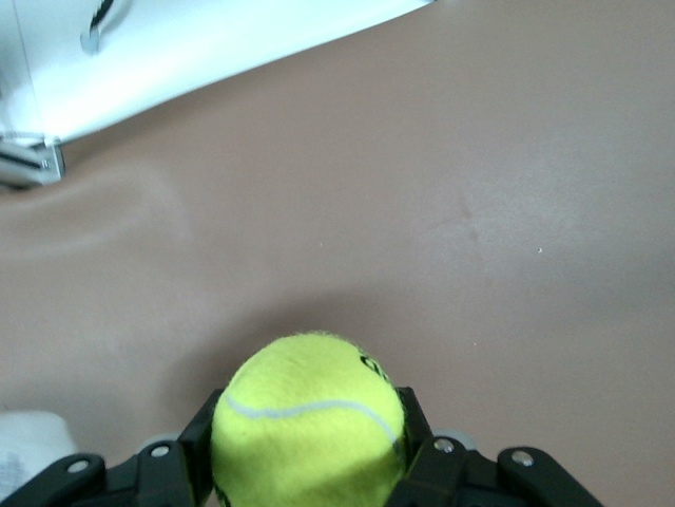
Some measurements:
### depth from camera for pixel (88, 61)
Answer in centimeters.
Somewhere near 45.8 cm.

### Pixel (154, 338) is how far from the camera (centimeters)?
42.4 cm, roughly.

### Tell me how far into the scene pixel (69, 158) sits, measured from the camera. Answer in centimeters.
Estimated at 44.6 cm.

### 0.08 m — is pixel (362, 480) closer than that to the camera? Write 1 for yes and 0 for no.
0

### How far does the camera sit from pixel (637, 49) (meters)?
0.375 m, roughly.

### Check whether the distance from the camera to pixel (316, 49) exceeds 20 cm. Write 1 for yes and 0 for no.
1

